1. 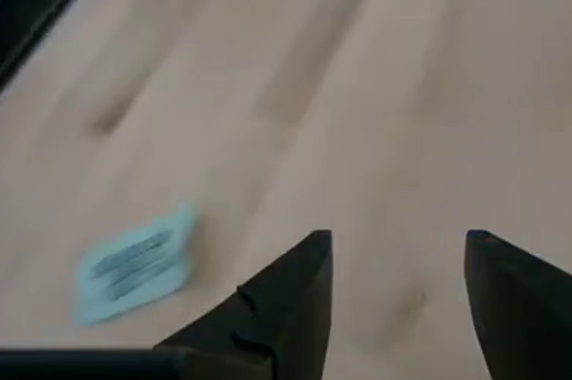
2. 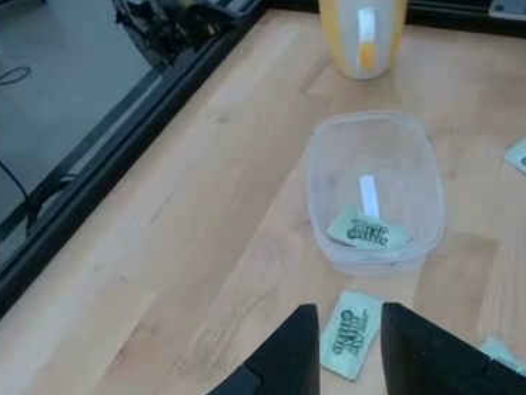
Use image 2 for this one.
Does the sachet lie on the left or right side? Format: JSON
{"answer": "right"}
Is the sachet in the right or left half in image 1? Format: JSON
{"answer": "left"}
